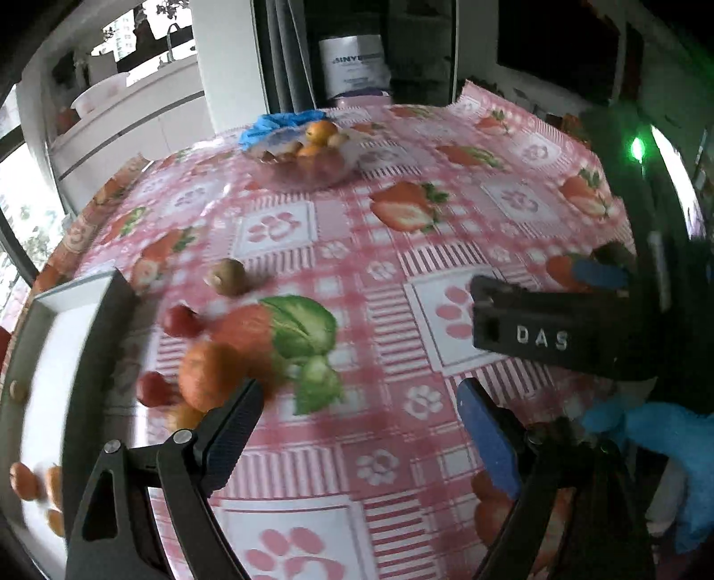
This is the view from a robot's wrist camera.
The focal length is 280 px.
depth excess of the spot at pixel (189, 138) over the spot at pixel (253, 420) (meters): 0.909
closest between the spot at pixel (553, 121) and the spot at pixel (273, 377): spot at pixel (273, 377)
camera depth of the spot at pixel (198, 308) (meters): 0.180
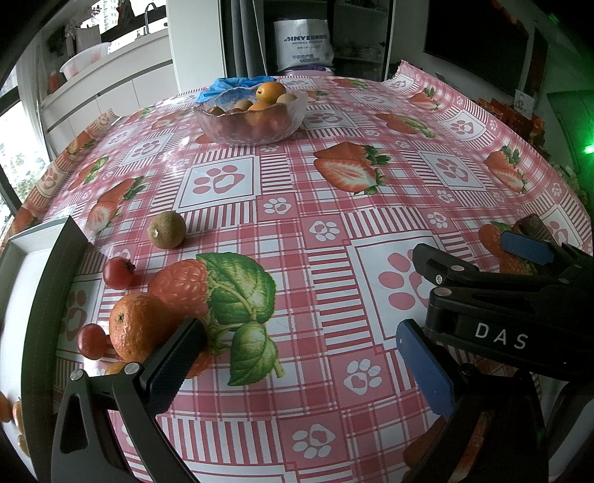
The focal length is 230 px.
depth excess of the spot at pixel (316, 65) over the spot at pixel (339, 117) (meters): 0.673
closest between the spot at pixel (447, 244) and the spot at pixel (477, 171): spot at pixel (447, 244)
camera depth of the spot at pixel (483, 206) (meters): 0.178
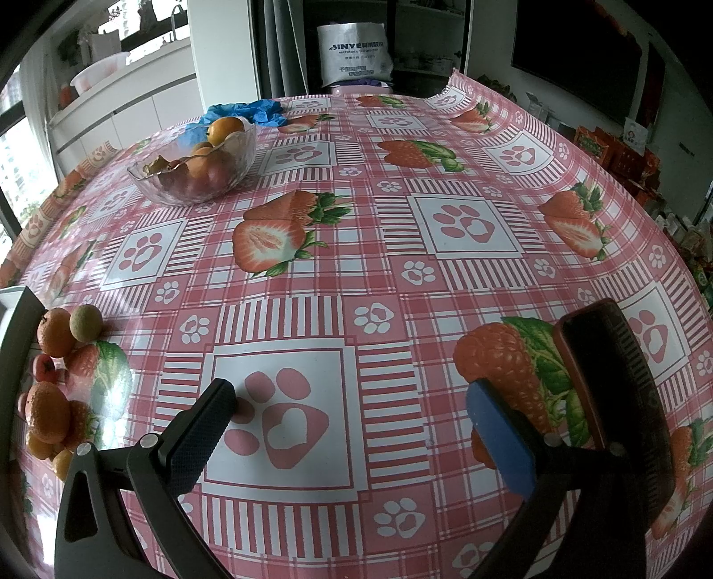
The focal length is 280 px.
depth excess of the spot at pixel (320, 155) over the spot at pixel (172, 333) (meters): 0.116
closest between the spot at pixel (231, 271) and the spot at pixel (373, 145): spot at pixel (231, 271)
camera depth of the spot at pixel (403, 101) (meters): 0.403
